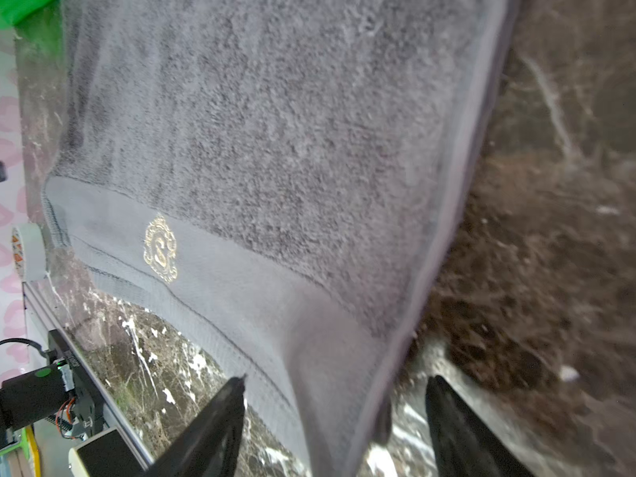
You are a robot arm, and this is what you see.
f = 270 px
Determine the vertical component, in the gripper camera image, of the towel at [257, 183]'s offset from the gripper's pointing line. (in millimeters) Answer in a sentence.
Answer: Jog 52 millimetres up.
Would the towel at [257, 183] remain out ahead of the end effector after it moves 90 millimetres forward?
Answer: no
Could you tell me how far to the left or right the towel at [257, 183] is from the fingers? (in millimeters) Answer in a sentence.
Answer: It comes to 34 millimetres left.
